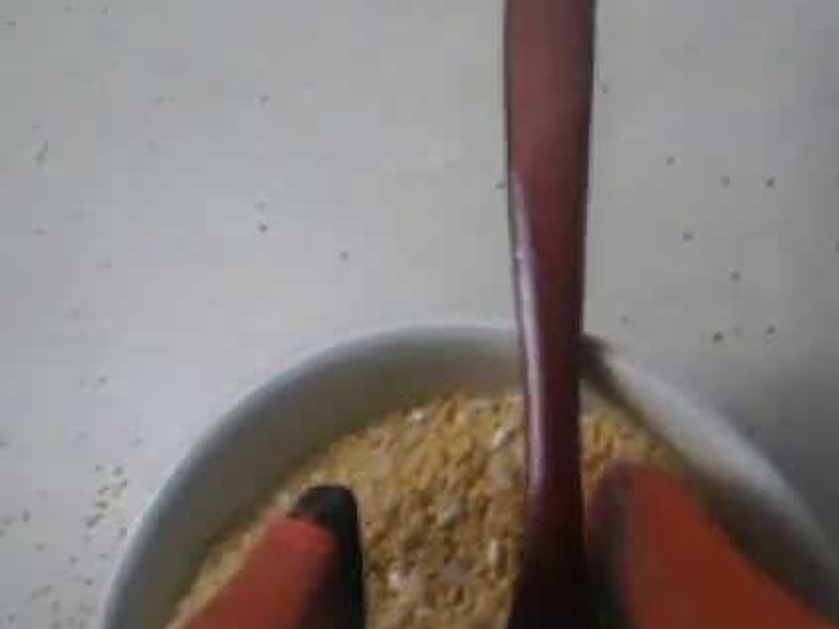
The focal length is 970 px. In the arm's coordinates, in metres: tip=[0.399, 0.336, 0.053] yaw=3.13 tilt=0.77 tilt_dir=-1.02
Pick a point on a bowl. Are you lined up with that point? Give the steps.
Bowl: at (371, 376)
Going straight down, the gripper lands at: (645, 571)
Error right in the picture ≈ -0.031 m
Error up in the picture ≈ 0.029 m
Picture right, in the arm's axes = (cos(yaw), sin(yaw)) = (cos(3.13), sin(3.13)) = (-1.000, 0.012)
Picture up, in the arm's axes = (-sin(yaw), cos(yaw)) = (-0.012, -1.000)
Move = error right * picture right + error up * picture up = -0.031 * (-1.000, 0.012) + 0.029 * (-0.012, -1.000) = (0.031, -0.029) m
Target = tip + move = (0.399, 0.336) + (0.031, -0.029) = (0.430, 0.307) m
Length of the move = sqrt(0.031^2 + (-0.029)^2) = 0.042 m
Lined up (within 0.02 m)? 0.042 >= 0.02, so no
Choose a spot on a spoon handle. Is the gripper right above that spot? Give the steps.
Spoon handle: at (566, 14)
Going straight down, the gripper lands at: (645, 571)
Error right in the picture ≈ 0.016 m, ignoring height (the point only appears left of the landing spot because of the viewpoint)
Error up in the picture ≈ 0.063 m
Picture right, in the arm's axes = (cos(yaw), sin(yaw)) = (cos(3.13), sin(3.13)) = (-1.000, 0.012)
Picture up, in the arm's axes = (-sin(yaw), cos(yaw)) = (-0.012, -1.000)
Move = error right * picture right + error up * picture up = 0.016 * (-1.000, 0.012) + 0.063 * (-0.012, -1.000) = (-0.017, -0.063) m
Target = tip + move = (0.399, 0.336) + (-0.017, -0.063) = (0.382, 0.273) m
Length of the move = sqrt((-0.017)^2 + (-0.063)^2) = 0.065 m
Lined up (within 0.02 m)? 0.065 >= 0.02, so no
